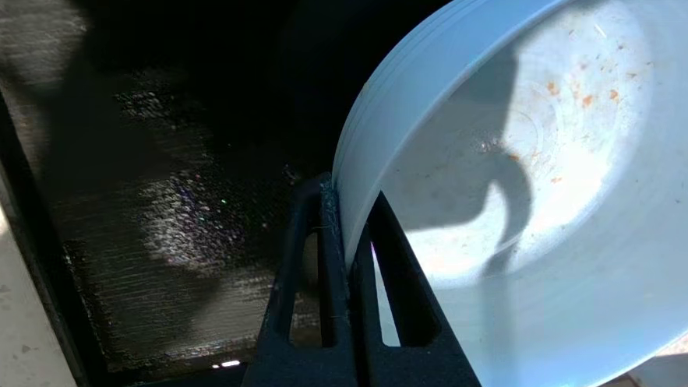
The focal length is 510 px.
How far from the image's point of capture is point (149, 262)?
0.164 metres

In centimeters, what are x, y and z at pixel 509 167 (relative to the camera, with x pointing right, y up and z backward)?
(5.3, 0.8, -17.4)

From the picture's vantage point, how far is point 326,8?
0.464 ft

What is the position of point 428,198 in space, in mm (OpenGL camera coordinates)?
(27, -2, -175)

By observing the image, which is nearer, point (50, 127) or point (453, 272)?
point (50, 127)

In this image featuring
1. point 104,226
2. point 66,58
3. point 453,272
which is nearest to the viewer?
point 66,58

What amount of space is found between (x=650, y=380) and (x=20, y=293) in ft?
3.505

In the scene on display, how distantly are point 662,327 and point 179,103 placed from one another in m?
0.163

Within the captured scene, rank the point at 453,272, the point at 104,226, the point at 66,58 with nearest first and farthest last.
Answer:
the point at 66,58
the point at 104,226
the point at 453,272

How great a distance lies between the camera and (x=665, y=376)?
945 millimetres

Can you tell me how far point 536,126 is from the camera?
0.546 feet

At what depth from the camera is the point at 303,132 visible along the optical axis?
156 millimetres

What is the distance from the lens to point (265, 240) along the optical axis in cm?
17.1

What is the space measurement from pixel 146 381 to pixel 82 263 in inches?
2.20

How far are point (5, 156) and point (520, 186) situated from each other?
0.523 feet

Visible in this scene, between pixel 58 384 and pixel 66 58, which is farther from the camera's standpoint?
pixel 58 384

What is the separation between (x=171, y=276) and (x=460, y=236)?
0.103m

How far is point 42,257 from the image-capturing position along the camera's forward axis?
146mm

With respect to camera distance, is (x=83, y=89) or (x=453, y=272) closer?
(x=83, y=89)

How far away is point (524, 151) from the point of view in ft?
0.562

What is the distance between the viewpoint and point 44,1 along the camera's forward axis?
4.82 inches

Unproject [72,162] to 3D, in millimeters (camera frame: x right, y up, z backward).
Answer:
(-80, 9, -142)

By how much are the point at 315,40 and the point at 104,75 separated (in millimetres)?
59
